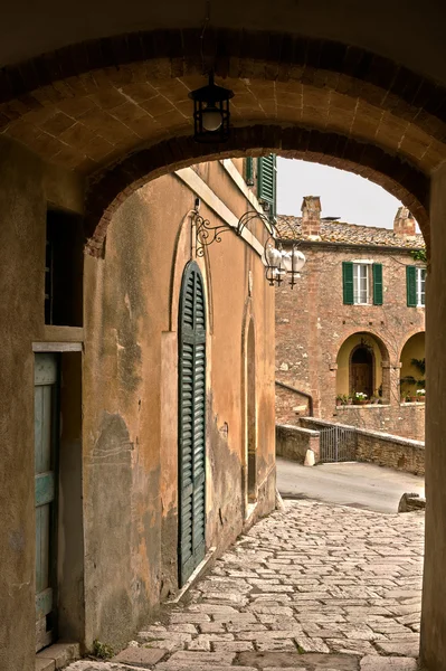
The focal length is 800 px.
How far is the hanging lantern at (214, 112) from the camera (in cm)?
408.8
